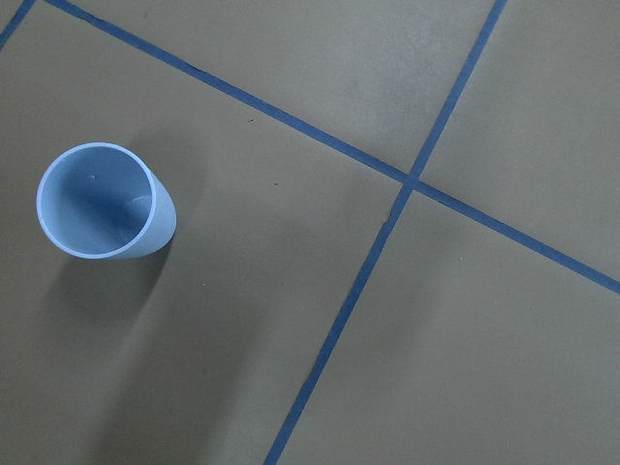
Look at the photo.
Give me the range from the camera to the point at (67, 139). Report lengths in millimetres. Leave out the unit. 408
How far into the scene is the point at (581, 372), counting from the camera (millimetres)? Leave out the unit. 402
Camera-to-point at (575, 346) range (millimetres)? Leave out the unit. 405
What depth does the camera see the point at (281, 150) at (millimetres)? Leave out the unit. 416
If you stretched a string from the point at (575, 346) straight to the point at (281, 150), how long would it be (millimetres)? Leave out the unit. 322
